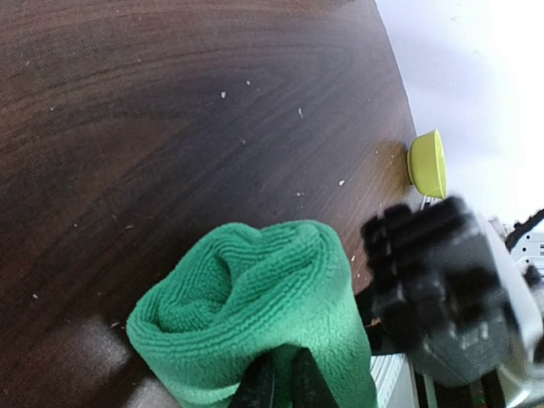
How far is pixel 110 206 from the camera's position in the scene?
88 millimetres

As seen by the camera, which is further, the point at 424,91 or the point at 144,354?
the point at 424,91

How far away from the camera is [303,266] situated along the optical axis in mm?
80

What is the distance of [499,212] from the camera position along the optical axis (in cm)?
52.4

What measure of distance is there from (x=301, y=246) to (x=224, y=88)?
0.304 ft

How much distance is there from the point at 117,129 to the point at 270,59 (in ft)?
0.363

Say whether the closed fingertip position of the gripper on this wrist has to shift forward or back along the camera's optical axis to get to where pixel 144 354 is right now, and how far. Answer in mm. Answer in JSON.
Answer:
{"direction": "back", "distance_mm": 20}

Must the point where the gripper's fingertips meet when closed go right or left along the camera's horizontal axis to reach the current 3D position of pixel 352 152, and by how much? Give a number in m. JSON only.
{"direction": "right", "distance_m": 0.064}

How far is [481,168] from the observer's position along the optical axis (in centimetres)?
50.3

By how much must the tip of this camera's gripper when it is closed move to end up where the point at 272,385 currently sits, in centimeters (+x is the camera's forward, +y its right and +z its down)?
(-2.7, -0.3, -0.7)

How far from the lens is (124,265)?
0.091m

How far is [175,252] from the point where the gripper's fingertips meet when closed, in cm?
5.8

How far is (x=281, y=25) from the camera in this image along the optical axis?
172mm

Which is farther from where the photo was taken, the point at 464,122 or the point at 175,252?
the point at 464,122

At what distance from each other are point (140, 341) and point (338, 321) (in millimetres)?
62

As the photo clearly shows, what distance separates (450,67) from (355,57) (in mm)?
314

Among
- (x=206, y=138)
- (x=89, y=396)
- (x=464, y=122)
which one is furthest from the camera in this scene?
(x=464, y=122)

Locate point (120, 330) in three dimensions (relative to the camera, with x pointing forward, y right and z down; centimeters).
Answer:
(8.6, -5.7, 4.2)

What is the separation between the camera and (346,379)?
89mm

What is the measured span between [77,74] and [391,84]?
42.0 centimetres

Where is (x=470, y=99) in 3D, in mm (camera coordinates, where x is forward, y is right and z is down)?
(447, 377, -223)

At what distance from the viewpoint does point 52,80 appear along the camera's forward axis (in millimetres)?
69

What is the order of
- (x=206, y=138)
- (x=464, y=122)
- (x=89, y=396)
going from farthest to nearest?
(x=464, y=122)
(x=206, y=138)
(x=89, y=396)

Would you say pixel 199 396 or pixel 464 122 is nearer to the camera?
pixel 199 396

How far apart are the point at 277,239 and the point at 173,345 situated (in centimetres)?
4.5

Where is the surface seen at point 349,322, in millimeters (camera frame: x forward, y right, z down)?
(89, 24, 37)

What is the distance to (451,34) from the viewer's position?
1.317 feet
